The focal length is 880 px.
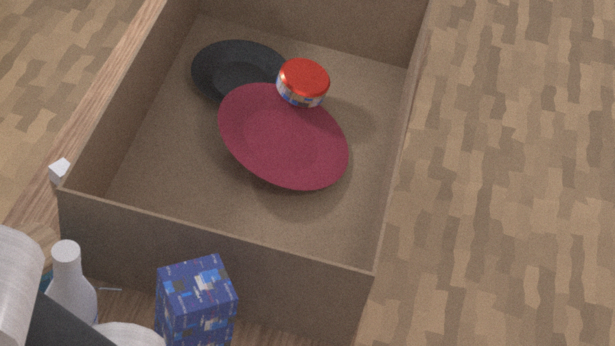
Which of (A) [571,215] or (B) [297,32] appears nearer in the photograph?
(B) [297,32]

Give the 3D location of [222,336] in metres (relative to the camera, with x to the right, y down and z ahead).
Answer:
(-0.098, 0.188, 1.019)

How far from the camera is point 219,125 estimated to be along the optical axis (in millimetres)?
1334

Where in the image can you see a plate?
[282, 138]

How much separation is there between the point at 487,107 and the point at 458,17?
40.7cm

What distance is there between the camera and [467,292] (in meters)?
2.09

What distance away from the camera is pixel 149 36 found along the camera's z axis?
4.258 ft

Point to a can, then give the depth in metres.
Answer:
(303, 82), 1.418 metres

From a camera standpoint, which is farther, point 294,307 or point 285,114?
point 285,114

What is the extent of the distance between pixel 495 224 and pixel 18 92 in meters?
1.27

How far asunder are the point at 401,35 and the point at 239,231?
48.5cm

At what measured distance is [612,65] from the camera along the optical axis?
2760mm

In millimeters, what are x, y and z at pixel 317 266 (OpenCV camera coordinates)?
(12, 112, 1066)

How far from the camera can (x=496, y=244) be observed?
2197 millimetres

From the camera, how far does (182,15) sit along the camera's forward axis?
1474 mm

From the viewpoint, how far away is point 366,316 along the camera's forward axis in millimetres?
1997

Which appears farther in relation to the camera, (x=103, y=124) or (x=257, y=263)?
(x=103, y=124)

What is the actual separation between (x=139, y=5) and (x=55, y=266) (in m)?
1.78

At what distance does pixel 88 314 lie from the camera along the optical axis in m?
1.00
